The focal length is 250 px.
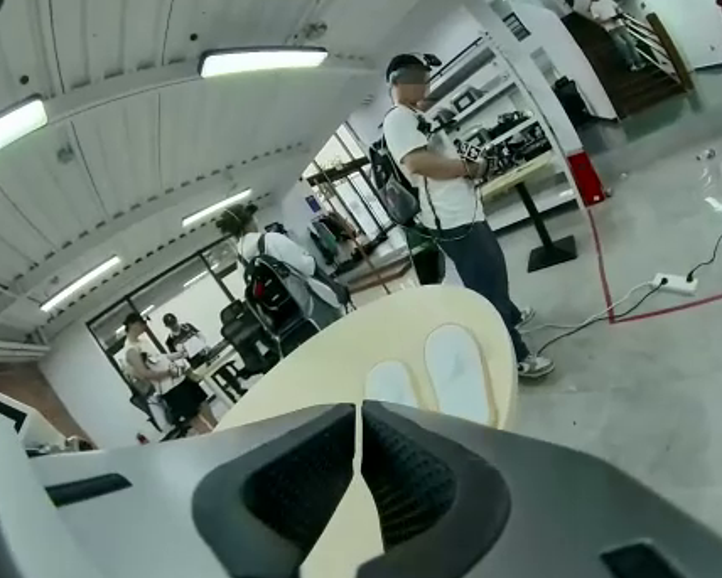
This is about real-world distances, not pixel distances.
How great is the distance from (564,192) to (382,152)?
2.313 metres

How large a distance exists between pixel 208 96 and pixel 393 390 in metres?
2.915

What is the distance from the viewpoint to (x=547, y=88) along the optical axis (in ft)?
6.267

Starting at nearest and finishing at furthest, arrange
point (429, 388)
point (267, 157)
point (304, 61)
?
point (429, 388), point (304, 61), point (267, 157)

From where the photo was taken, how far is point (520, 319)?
1.440 meters

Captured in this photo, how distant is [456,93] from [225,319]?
11.828 ft

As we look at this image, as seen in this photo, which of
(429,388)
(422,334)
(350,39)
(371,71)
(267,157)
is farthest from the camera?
(267,157)

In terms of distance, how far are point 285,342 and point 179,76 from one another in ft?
6.862

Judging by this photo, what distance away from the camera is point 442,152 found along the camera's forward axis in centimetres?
106.6

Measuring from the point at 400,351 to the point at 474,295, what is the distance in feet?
0.753

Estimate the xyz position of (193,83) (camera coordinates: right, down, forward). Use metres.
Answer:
(-1.269, -1.544, 1.372)

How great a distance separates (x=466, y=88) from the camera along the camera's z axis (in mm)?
2246

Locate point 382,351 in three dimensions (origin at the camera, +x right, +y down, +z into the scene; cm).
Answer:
(5.4, 16.2, 65.0)

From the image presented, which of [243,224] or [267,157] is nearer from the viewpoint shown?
[243,224]

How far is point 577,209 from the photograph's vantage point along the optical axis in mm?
2130

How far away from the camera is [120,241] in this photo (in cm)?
287.3

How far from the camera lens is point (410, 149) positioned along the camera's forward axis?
1.004 m

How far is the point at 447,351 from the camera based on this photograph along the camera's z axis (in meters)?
0.455

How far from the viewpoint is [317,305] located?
152.1 cm

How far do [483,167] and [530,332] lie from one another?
998mm

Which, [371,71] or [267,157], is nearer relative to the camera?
[371,71]

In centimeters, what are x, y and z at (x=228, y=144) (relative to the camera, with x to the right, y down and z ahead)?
(-176.8, -192.5, 287.4)

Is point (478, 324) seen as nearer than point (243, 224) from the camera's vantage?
Yes
